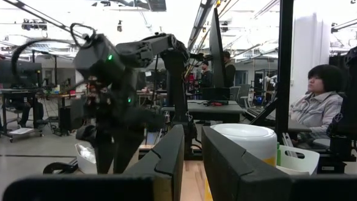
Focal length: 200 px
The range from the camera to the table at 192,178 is 1.5 feet.
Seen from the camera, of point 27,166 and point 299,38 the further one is point 299,38.
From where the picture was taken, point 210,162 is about 0.3 feet away.
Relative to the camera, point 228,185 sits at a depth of 0.2 feet.
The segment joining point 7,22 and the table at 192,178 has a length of 16.9 feet.
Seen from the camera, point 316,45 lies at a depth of 9.1 feet.
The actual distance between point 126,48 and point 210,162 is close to 1.1 feet.
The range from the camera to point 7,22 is 12.6 feet.
